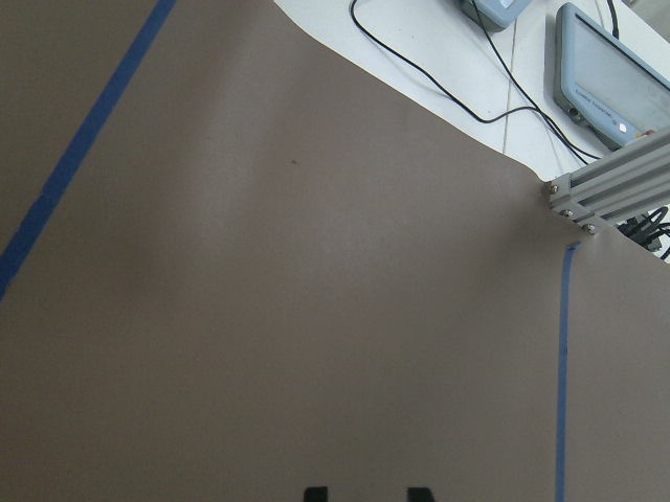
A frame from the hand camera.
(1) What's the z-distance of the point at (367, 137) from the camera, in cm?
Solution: It's roughly 38 cm from the lens.
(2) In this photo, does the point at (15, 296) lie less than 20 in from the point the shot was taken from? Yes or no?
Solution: yes
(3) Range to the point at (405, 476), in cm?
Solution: 31 cm from the camera.
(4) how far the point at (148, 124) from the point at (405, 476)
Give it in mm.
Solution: Roughly 272 mm in a straight line.
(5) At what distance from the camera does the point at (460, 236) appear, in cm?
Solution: The depth is 40 cm.
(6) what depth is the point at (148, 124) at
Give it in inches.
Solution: Looks like 12 in.
